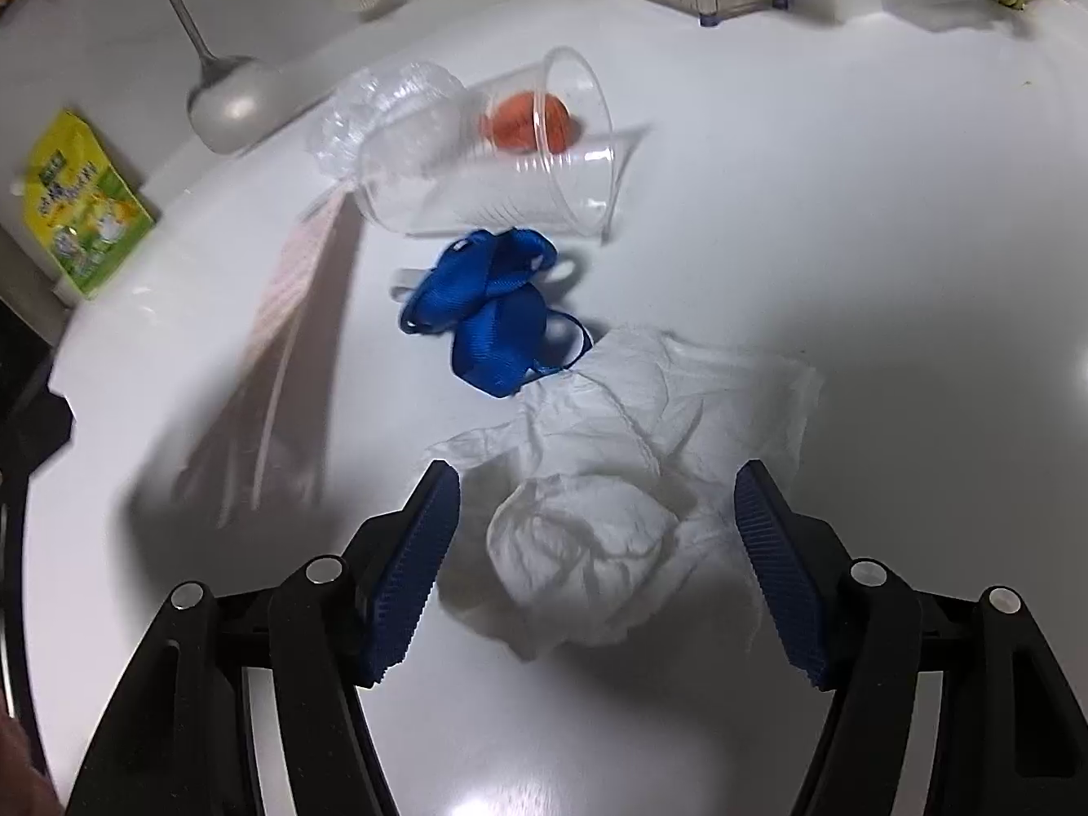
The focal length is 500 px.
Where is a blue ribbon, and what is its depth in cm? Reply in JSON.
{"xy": [478, 294], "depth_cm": 15.2}
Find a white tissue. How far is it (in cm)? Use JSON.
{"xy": [600, 496], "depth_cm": 12.4}
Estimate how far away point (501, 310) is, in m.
0.15
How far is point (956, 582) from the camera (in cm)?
9.8
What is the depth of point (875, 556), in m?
0.11
